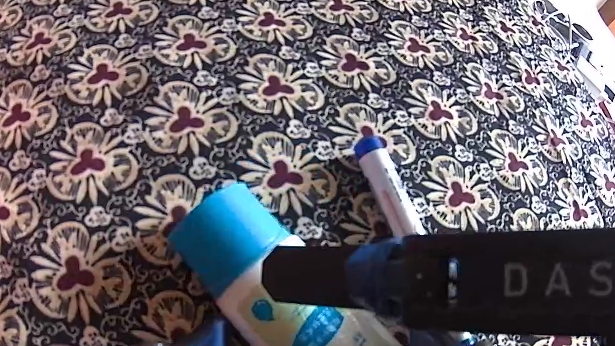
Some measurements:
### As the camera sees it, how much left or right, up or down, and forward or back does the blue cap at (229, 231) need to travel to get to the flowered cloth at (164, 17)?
Left: 0.056 meters, up: 0.114 meters, forward: 0.061 meters

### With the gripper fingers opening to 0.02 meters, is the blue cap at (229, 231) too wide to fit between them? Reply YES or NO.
YES

